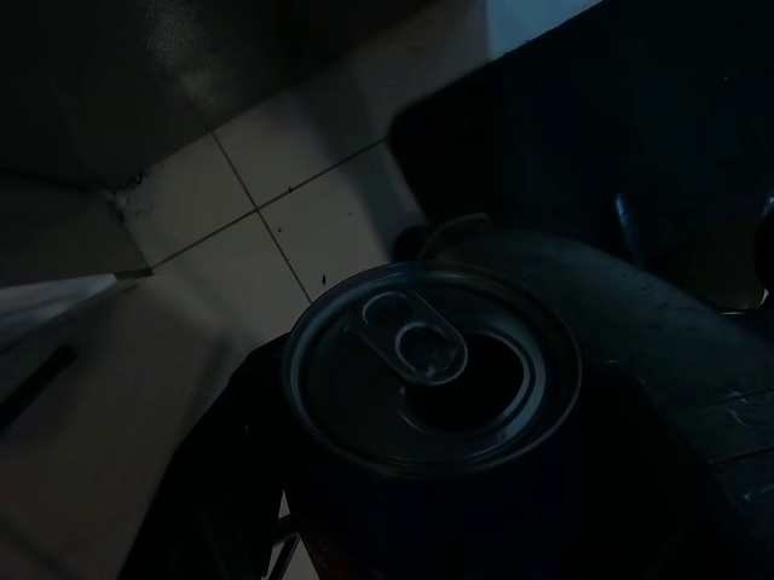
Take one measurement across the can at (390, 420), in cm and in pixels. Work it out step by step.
Real size ≈ 4.2 cm
Endpoints: (293, 420), (572, 420)
Size in pixels = 572 - 293 = 279 px
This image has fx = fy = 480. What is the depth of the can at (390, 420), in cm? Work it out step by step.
Distance = focal length * real size / size in pixels = 480 * 4.2 / 279 = 7.2 cm
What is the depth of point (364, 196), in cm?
54.2
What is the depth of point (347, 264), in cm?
55.6
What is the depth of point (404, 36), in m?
0.509
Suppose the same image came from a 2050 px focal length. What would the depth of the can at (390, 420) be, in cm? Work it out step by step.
Distance = focal length * real size / size in pixels = 2050 * 4.2 / 279 = 30.9 cm
